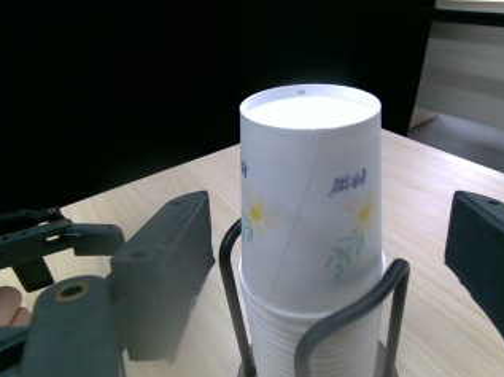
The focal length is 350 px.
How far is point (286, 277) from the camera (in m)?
0.14
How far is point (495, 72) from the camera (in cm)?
137.5
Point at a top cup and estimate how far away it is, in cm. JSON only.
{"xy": [312, 264], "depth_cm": 13.3}
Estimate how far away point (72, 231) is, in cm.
23.2
